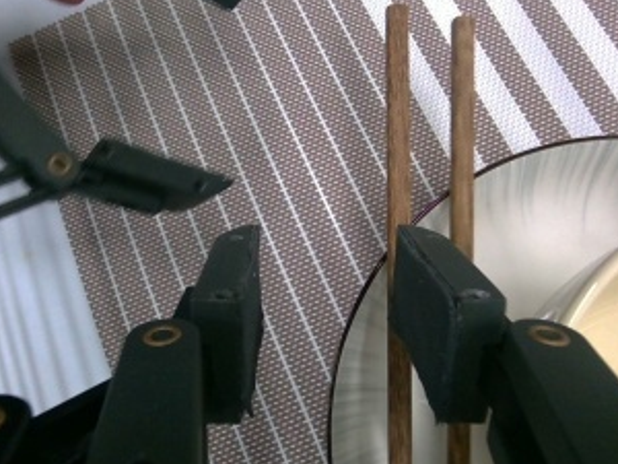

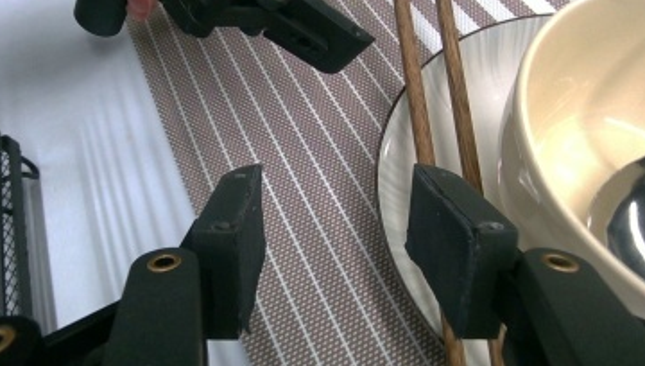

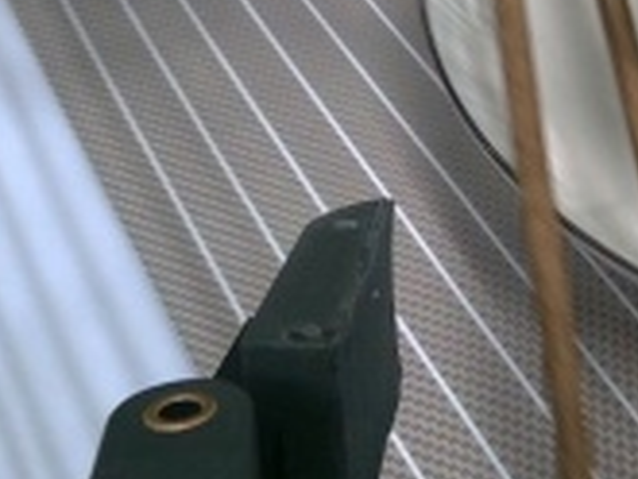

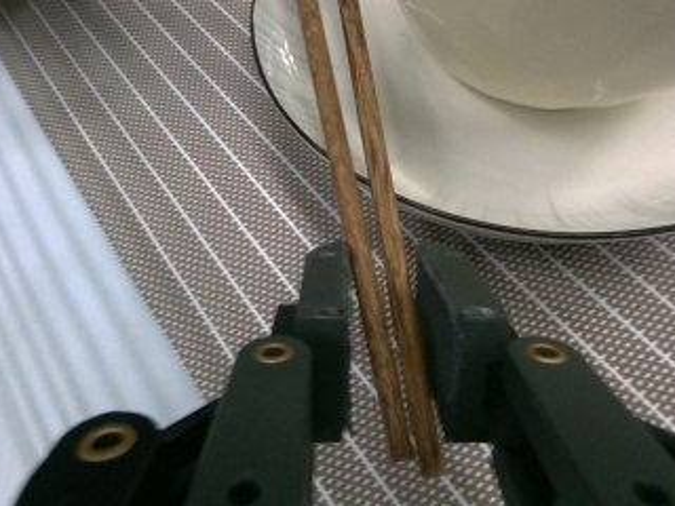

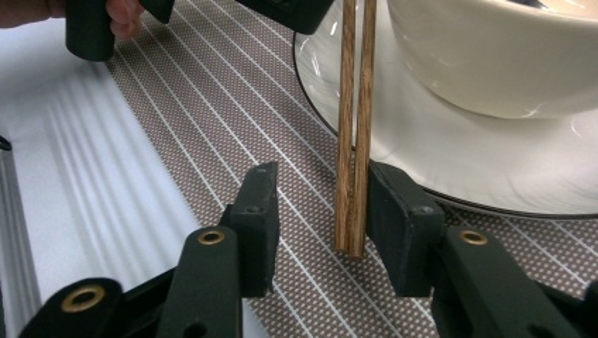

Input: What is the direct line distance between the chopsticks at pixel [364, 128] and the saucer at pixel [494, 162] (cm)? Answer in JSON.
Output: {"value_cm": 7.2}
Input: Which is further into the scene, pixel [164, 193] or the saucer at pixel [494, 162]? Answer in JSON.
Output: {"value": "pixel [164, 193]"}
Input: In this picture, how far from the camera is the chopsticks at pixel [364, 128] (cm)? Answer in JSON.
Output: {"value_cm": 9.4}
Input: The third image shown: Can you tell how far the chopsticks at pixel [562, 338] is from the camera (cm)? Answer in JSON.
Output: {"value_cm": 15.4}
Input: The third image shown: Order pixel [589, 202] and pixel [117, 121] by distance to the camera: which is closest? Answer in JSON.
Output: {"value": "pixel [589, 202]"}
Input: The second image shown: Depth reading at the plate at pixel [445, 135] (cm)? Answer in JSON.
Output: {"value_cm": 18.4}
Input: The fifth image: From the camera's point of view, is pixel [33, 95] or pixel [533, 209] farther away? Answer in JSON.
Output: {"value": "pixel [33, 95]"}
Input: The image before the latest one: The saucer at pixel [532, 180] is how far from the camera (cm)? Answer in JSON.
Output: {"value_cm": 13.4}
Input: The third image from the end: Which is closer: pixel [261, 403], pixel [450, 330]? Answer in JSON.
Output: {"value": "pixel [261, 403]"}
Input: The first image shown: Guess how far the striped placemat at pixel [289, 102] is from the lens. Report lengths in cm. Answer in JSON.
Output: {"value_cm": 18.6}
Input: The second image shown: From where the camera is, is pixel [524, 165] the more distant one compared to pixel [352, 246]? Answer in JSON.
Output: {"value": false}
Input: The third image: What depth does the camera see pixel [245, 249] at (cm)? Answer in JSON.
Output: {"value_cm": 18.2}
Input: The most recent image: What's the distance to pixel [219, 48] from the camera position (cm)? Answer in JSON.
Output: {"value_cm": 20.0}
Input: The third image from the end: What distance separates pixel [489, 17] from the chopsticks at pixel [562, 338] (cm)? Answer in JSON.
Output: {"value_cm": 7.1}
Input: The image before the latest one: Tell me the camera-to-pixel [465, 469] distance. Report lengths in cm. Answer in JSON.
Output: {"value_cm": 11.2}
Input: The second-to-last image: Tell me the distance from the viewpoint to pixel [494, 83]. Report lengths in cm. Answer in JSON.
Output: {"value_cm": 12.4}
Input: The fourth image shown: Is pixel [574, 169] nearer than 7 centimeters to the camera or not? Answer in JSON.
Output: {"value": false}
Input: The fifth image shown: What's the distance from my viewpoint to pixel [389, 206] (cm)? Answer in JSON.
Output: {"value_cm": 7.9}
